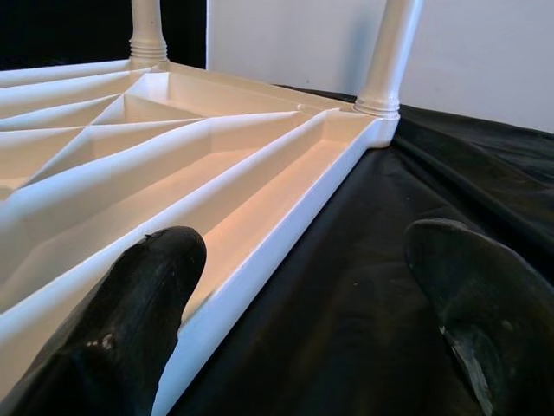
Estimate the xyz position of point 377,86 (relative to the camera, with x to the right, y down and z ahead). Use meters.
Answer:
(0.104, -0.122, 0.362)

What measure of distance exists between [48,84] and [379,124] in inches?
12.20

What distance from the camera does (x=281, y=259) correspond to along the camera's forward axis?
0.611ft

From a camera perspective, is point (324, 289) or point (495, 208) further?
point (495, 208)

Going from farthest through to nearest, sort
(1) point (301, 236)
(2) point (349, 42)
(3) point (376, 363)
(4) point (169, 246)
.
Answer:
(2) point (349, 42), (1) point (301, 236), (3) point (376, 363), (4) point (169, 246)

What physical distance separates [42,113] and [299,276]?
21.8 centimetres

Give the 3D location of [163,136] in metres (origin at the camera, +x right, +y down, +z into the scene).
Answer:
(-0.077, -0.046, 0.236)

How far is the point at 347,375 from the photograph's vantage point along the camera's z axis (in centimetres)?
13.9

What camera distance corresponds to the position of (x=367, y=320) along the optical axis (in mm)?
166

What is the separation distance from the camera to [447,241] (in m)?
0.09

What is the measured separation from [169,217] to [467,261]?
0.14m

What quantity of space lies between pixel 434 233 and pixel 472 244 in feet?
0.04

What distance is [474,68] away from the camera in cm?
52.1

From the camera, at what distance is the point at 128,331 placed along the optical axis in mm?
61

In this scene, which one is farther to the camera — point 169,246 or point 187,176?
point 187,176

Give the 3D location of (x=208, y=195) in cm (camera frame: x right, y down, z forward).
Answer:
(-3.9, -0.5, 20.0)

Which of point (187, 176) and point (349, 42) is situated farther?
point (349, 42)

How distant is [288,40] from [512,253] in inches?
22.82

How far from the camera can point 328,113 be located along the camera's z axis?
1.130 feet

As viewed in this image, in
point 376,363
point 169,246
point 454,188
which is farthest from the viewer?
point 454,188

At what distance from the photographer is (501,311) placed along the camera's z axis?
0.07 metres

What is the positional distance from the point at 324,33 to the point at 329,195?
1.359ft

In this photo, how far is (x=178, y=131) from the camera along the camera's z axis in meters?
0.25
